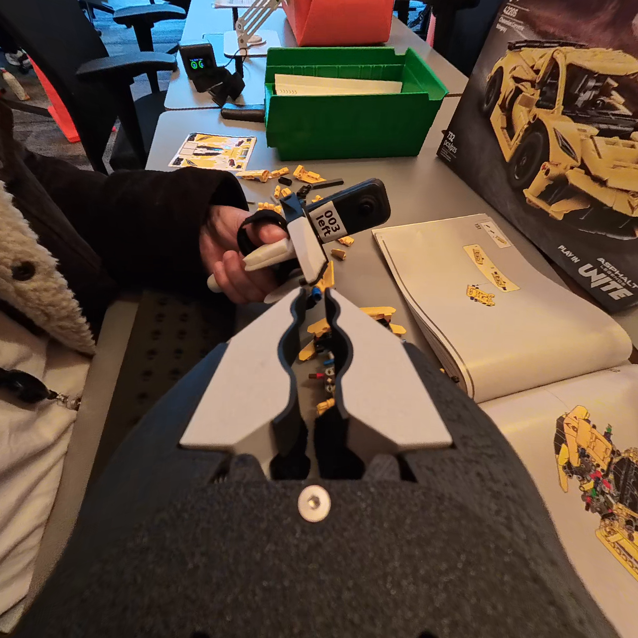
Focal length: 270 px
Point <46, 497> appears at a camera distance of 8.4 inches.
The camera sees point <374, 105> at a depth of 16.5 inches.
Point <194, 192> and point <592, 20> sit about 17.6 inches from each other.
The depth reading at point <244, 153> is 19.6 inches.
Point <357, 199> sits 10.7 inches from the camera.
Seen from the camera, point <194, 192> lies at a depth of 9.8 inches.
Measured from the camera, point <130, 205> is 9.9 inches away.
